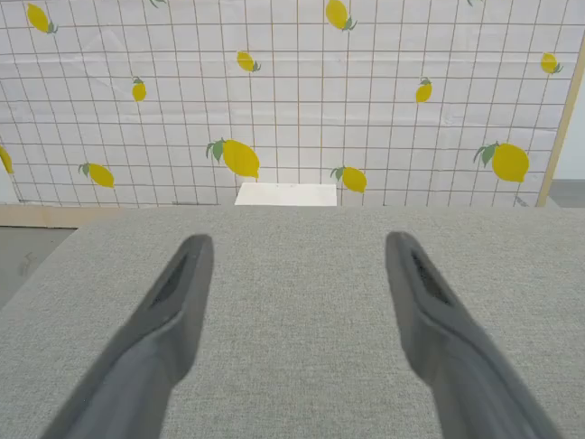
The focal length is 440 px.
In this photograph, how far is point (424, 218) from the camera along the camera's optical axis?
444 mm

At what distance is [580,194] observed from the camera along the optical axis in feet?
3.460

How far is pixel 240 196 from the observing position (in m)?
0.891

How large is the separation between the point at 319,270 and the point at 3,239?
0.937 m

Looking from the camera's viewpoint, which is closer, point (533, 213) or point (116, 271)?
point (116, 271)

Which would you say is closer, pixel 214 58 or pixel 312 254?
pixel 312 254

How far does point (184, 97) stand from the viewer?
2.773 ft

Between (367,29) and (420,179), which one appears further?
(420,179)

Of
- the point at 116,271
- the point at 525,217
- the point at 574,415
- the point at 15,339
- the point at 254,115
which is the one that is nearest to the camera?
the point at 574,415

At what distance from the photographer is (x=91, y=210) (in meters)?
0.983

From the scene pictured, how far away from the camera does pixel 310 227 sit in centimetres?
43.1

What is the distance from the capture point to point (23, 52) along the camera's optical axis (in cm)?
81.4

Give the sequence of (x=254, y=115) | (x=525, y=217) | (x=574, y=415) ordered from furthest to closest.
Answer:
(x=254, y=115) > (x=525, y=217) > (x=574, y=415)

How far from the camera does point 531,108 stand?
817 millimetres

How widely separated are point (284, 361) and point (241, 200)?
0.615 m

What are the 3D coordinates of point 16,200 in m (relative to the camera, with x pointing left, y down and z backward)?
(0.628, -0.043, -0.987)

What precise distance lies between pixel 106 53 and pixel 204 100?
19.5 centimetres

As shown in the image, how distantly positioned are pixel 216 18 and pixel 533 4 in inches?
20.87

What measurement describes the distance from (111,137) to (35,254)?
1.030 feet

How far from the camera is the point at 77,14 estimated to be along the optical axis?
0.775 metres

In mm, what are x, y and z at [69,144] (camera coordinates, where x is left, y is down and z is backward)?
(463, -157, -908)

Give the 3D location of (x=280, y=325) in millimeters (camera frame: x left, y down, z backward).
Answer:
(9, 74, -313)

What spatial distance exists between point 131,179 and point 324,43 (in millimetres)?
486
